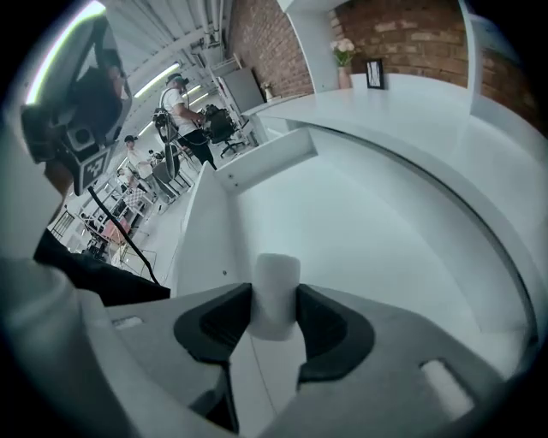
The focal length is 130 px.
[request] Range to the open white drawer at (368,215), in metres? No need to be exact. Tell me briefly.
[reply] The depth of the open white drawer at (368,215) is 0.18 m.
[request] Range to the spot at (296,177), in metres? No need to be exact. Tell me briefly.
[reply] The depth of the spot at (296,177) is 0.30 m.
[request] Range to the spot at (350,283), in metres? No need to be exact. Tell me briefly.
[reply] The depth of the spot at (350,283) is 0.14 m.
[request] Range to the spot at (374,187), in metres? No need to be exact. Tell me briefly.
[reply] The depth of the spot at (374,187) is 0.19 m.
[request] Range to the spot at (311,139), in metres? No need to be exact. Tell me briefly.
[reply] The depth of the spot at (311,139) is 0.31 m.
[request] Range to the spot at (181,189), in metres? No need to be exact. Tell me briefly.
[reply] The depth of the spot at (181,189) is 2.65 m.
